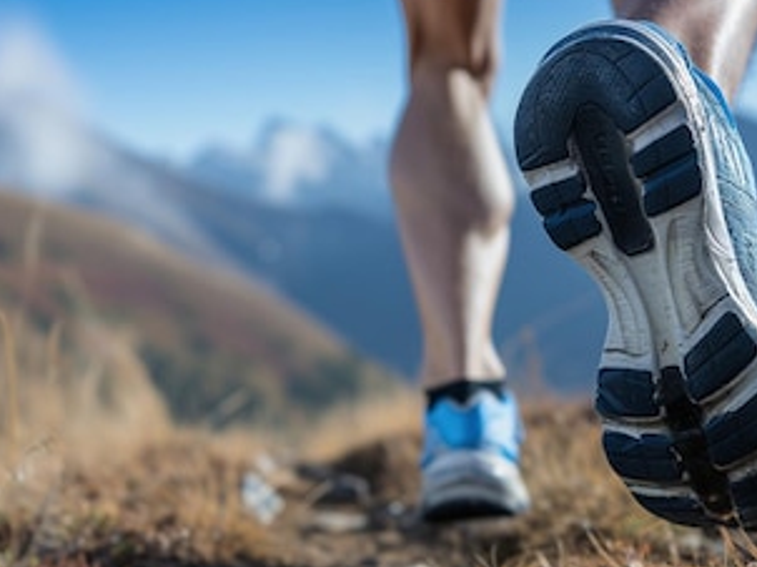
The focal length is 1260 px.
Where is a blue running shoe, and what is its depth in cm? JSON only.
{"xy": [670, 272], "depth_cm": 68.4}
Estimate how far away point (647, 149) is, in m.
0.677
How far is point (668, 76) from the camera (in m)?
0.666
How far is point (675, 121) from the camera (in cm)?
67.0
